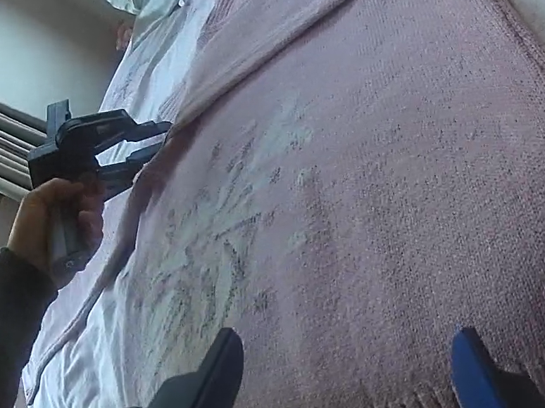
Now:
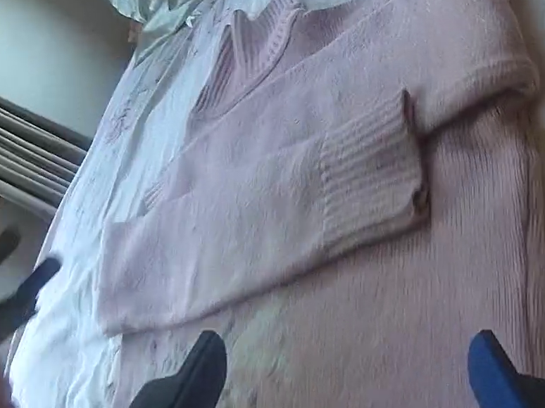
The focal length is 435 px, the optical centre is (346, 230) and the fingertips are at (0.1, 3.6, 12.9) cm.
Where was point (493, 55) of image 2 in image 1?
out of view
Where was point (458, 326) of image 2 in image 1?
[440, 21]
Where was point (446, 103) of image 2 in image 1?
out of view
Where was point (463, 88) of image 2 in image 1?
out of view
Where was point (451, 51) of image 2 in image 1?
out of view
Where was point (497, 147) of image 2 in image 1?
out of view
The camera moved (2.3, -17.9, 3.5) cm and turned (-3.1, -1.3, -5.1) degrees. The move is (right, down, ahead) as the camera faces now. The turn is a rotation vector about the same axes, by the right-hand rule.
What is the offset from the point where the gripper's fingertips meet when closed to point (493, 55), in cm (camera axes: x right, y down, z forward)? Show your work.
Match in image 1: out of view, so can't triangulate
Depth ≈ 21.6 cm
Right of the camera ≈ 8.1 cm
Down from the camera ≈ -9.6 cm
Offset = (right, down, depth) − fingertips = (8.1, -9.6, 21.6) − (0.1, 3.6, 12.9) = (8.0, -13.2, 8.7) cm
Between the fingers? no
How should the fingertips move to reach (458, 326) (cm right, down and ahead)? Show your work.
Match in image 1: (440, 21)
Lens distortion: too large to triangulate
Depth ≈ 20.2 cm
Right of the camera ≈ 5.5 cm
Down from the camera ≈ 4.7 cm
Offset = (right, down, depth) − fingertips = (5.5, 4.7, 20.2) − (0.1, 3.6, 12.9) = (5.4, 1.1, 7.3) cm
Between the fingers? no
